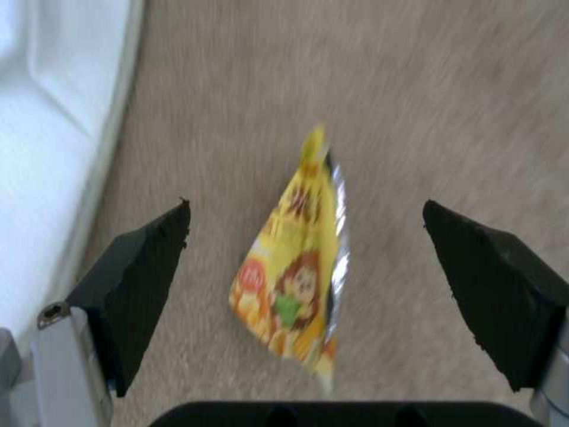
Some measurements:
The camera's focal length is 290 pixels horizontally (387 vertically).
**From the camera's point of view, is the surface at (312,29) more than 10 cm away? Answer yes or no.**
Yes

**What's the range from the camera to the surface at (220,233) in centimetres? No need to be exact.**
17 cm

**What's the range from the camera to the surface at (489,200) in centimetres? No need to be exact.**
19 cm

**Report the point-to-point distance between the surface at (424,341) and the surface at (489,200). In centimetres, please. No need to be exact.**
8 cm

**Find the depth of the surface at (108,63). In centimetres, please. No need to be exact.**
17 cm

